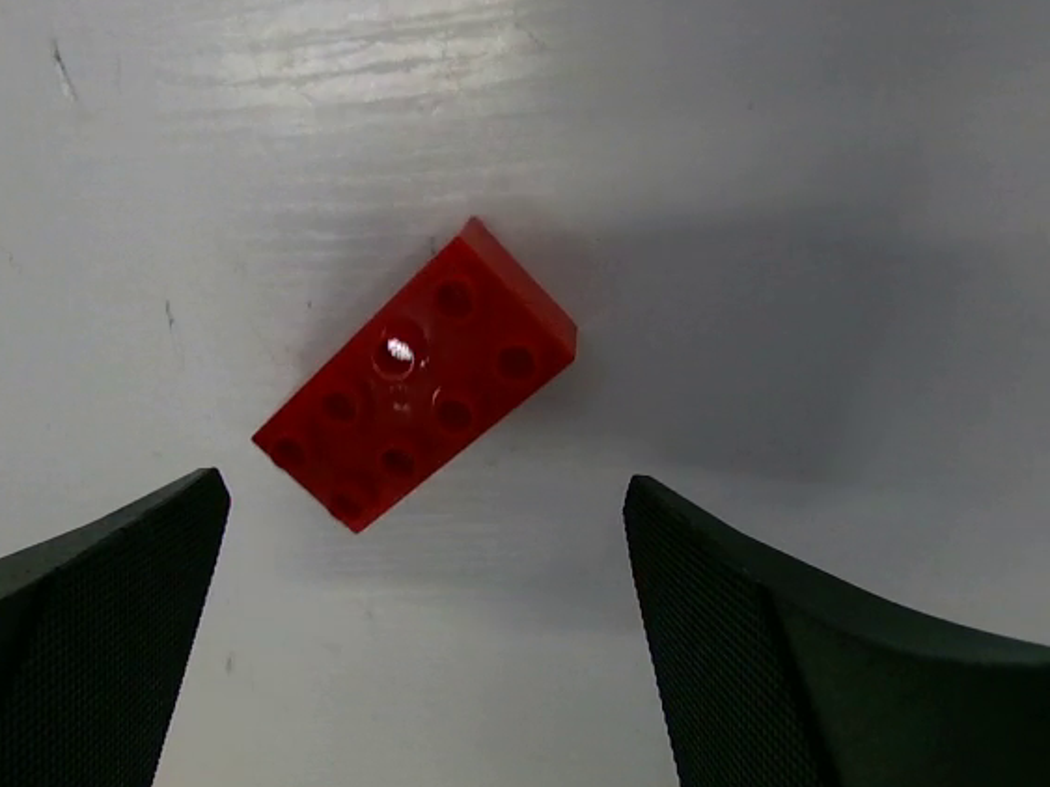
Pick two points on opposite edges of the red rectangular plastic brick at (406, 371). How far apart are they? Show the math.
True size ~ 3.0 cm
Edge pixels: (364, 329), (475, 440)
Apparent size = sqrt((475 - 364)**2 + (440 - 329)**2) = 157 px
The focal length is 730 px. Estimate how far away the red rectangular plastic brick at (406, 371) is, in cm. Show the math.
Distance = focal length * true size / apparent size = 730 * 3.0 / 157 = 13.9 cm
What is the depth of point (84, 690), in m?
0.095
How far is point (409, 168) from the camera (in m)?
0.143
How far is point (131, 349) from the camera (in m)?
0.173
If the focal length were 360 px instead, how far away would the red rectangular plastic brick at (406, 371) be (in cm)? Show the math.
Distance = focal length * true size / apparent size = 360 * 3.0 / 157 = 6.9 cm
